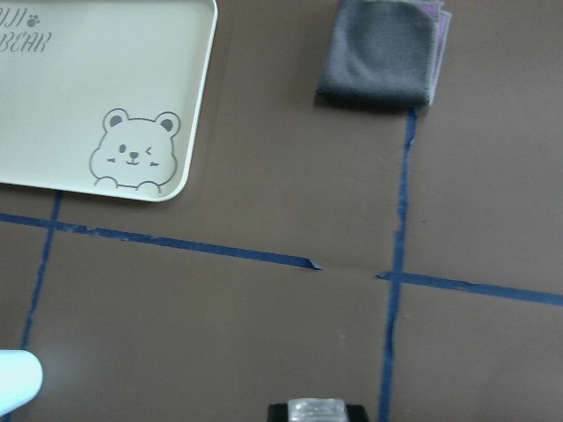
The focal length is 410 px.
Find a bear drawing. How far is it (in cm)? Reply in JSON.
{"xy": [134, 157], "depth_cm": 47.7}
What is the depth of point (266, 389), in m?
0.399
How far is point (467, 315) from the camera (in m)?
0.378
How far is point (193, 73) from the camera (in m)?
0.484
